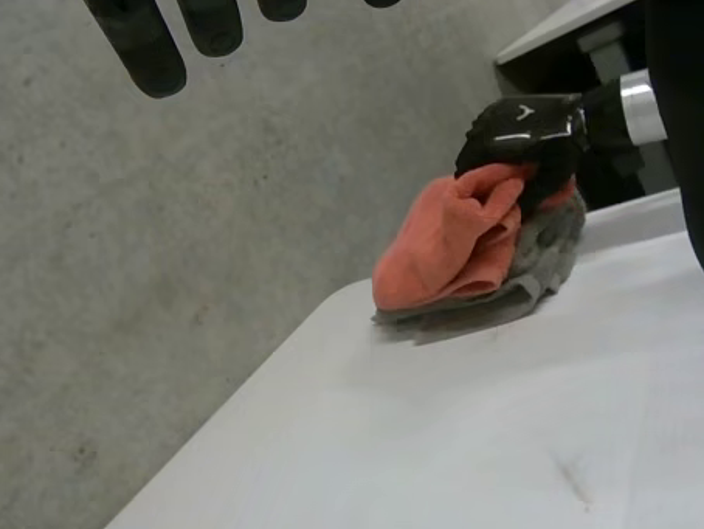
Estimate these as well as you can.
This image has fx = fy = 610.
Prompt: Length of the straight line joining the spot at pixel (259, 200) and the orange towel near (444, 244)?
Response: 409mm

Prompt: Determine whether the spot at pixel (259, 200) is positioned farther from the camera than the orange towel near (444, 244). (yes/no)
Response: Yes

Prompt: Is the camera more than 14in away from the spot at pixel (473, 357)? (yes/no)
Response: Yes

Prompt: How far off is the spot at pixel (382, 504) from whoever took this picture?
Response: 439mm

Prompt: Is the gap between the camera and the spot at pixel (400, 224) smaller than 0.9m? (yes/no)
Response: No

